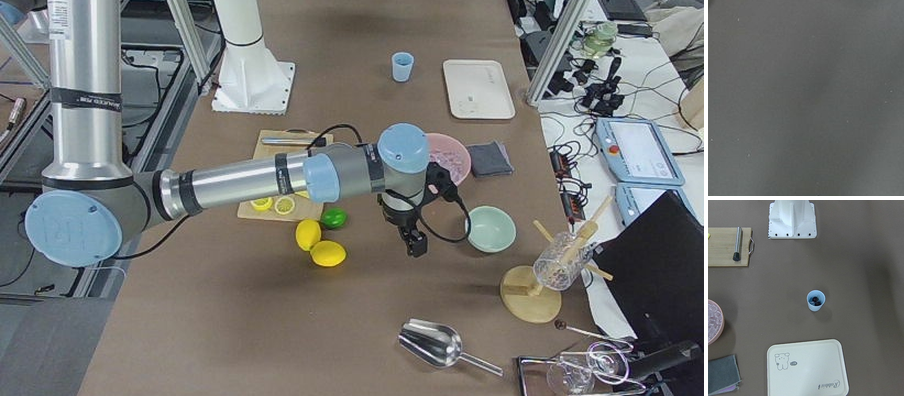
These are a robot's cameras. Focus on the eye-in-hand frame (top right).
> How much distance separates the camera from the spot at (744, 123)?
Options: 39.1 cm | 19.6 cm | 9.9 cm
39.1 cm
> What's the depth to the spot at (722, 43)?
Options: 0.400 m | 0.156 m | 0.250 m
0.400 m
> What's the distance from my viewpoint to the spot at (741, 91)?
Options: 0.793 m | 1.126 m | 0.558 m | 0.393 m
0.393 m
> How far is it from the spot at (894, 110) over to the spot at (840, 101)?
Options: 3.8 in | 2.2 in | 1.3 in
2.2 in
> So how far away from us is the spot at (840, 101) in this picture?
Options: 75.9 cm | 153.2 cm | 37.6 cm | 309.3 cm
37.6 cm
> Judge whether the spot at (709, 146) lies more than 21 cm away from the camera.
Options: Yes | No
Yes
